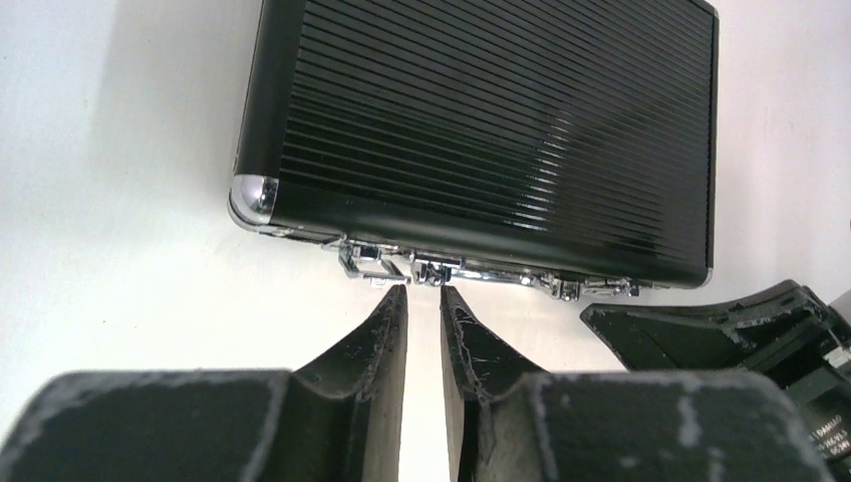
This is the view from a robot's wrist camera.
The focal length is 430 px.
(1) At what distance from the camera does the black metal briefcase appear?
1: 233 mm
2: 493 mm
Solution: 1
